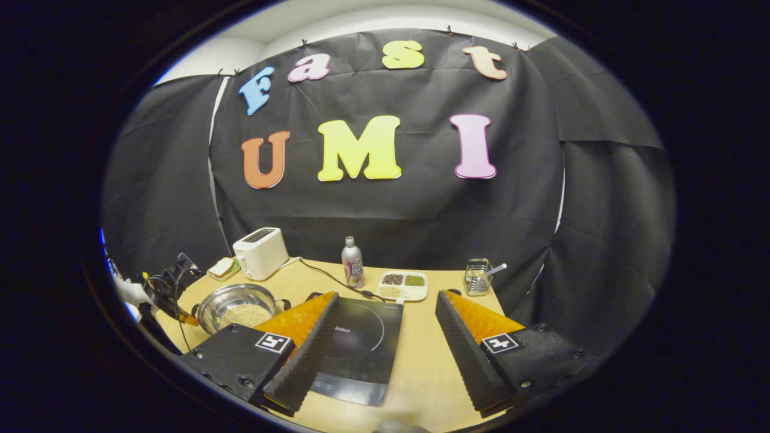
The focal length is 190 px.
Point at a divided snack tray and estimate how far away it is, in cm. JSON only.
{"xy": [403, 285], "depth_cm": 61.3}
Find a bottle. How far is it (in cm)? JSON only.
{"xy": [352, 270], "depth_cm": 59.5}
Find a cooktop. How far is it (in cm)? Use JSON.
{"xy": [361, 343], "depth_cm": 34.1}
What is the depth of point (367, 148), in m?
0.713
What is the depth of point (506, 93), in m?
0.537
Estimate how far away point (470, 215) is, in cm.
72.3
